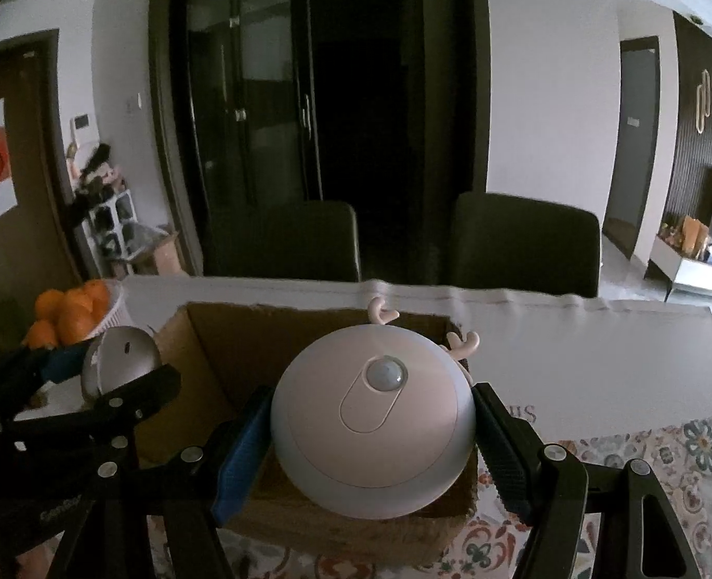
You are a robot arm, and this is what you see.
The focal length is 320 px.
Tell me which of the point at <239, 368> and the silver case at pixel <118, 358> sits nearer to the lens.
the silver case at pixel <118, 358>

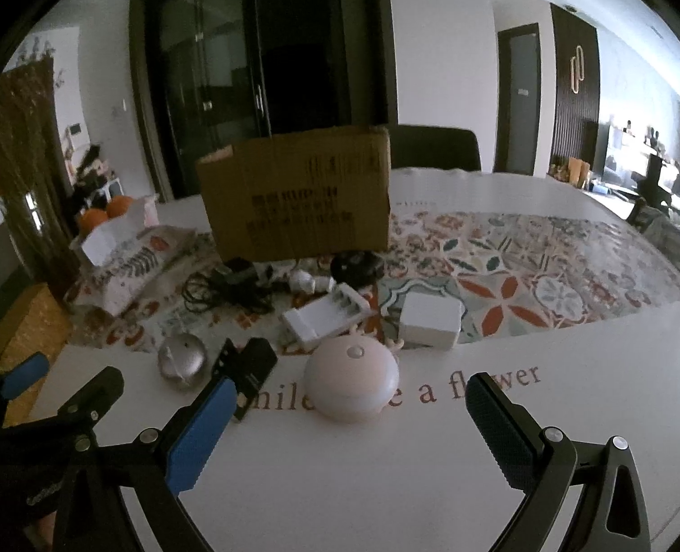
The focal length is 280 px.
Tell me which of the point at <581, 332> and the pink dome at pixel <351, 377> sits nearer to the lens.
the pink dome at pixel <351, 377>

